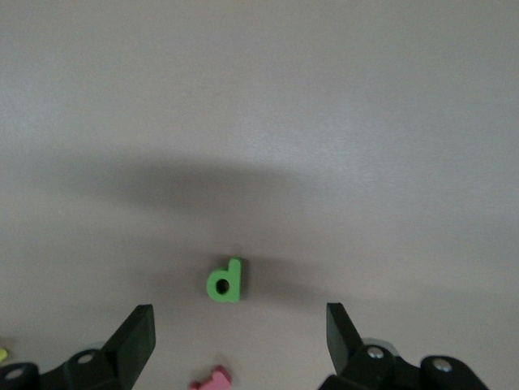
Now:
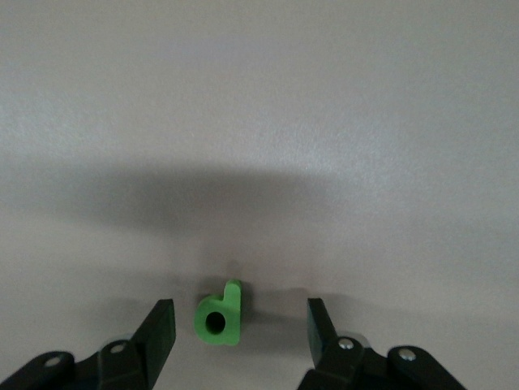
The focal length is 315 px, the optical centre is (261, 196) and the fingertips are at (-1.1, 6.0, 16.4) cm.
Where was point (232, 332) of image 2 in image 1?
[234, 293]
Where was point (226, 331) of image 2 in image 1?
[230, 292]
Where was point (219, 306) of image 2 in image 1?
[225, 275]
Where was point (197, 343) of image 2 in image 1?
[208, 299]
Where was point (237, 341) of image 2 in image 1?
[238, 300]
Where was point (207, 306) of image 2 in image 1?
[216, 274]
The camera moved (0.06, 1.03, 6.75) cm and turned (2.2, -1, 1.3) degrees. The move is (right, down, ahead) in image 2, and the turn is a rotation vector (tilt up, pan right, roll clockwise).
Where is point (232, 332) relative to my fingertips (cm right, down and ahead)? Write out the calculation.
Match in image 1: (234, 293)
Lens distortion: small
Without the rotation = (234, 293) rotated by (-2.2, 1, -1.3) degrees = (242, 307)
Shift in y = 307 - 332 = -25 px
Pixels from centre = 307 - 196 = 111 px
Depth = (focal length * move down - pixels from centre * move ahead) / shift = (315 * 1.03 - 111 * 6.75) / (-25) = (324.45 - 749.25) / (-25) = -424.8 / (-25) = 17.0 cm
Right of the camera = (x - centre x) * depth / focal length = (232 - 261) * 17.0 / 315 = -1.6 cm
Down from the camera = (y - centre y) * depth / focal length = (332 - 196) * 17.0 / 315 = 7.3 cm
From the fingertips = (right, down, depth) - fingertips = (-1.6, 7.3, 17.0) - (-1.1, 6.0, 16.4) = (-0.5, 1.3, 0.6) cm
Between the fingers? maybe
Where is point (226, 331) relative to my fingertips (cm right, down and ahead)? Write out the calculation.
Match in image 1: (230, 292)
Lens distortion: small
Without the rotation = (230, 292) rotated by (-2.2, 1, -1.3) degrees = (238, 306)
Shift in y = 306 - 331 = -25 px
Pixels from centre = 306 - 196 = 110 px
Depth = (focal length * move down - pixels from centre * move ahead) / shift = (315 * 1.03 - 110 * 6.75) / (-25) = (324.45 - 742.5) / (-25) = -418.05 / (-25) = 16.7 cm
Right of the camera = (x - centre x) * depth / focal length = (226 - 261) * 16.7 / 315 = -1.9 cm
Down from the camera = (y - centre y) * depth / focal length = (331 - 196) * 16.7 / 315 = 7.2 cm
From the fingertips = (right, down, depth) - fingertips = (-1.9, 7.2, 16.7) - (-1.1, 6.0, 16.4) = (-0.8, 1.2, 0.3) cm
Between the fingers? maybe
